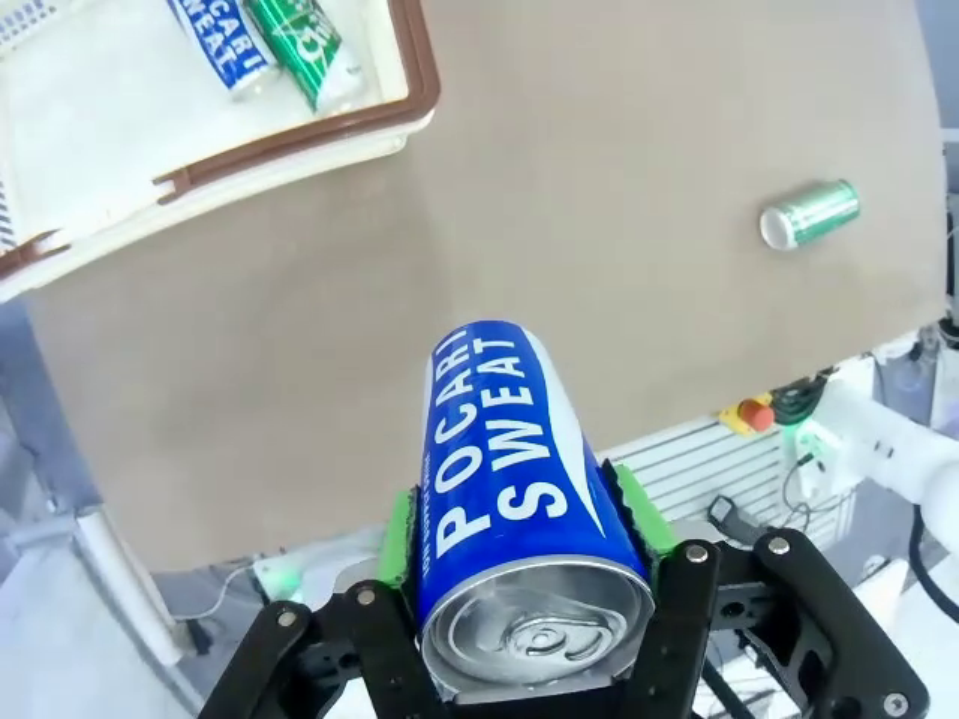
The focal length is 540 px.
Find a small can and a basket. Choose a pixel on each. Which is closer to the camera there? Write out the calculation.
Small can: at (534, 590), depth ~ 10.5 cm
Basket: at (125, 138), depth ~ 37.2 cm
Comparison: 10.5 < 37.2
Closer to the camera: small can
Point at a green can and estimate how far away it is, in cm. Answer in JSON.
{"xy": [827, 205], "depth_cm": 49.9}
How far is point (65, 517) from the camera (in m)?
1.359
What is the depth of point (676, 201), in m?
0.503
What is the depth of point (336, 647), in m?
0.097
